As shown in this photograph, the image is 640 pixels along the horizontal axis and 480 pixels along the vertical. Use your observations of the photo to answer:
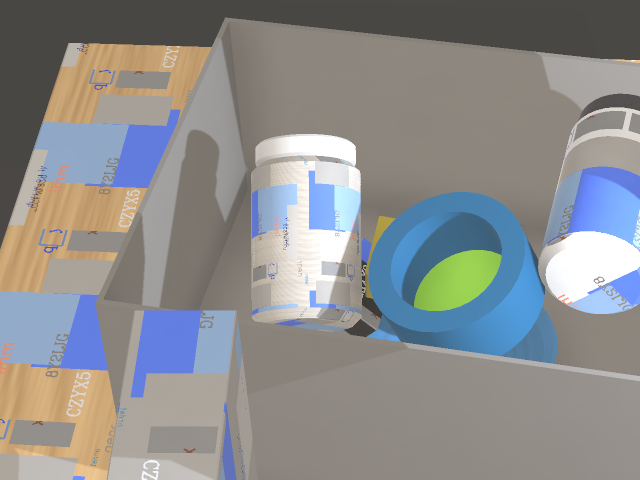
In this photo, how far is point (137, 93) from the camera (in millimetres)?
1757

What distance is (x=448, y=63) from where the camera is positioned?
151.7 centimetres

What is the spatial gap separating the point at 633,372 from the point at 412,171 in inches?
9.33

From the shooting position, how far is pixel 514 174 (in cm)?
157.6

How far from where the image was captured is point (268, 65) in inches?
61.49

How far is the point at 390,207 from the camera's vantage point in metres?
1.63

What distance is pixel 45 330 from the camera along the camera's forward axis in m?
1.56

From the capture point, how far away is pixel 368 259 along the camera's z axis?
1.44 metres

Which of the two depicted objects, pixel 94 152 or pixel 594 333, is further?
pixel 94 152

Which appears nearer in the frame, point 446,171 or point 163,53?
point 446,171

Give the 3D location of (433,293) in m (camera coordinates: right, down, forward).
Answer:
(0.080, 0.038, 1.474)

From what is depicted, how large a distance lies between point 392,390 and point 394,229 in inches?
4.86

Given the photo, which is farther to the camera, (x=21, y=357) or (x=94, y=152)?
(x=94, y=152)

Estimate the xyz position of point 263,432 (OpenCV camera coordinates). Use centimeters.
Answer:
(-3.7, 12.7, 138.6)

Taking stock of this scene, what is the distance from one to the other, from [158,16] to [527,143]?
180.9 centimetres

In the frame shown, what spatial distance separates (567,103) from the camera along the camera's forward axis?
4.972ft

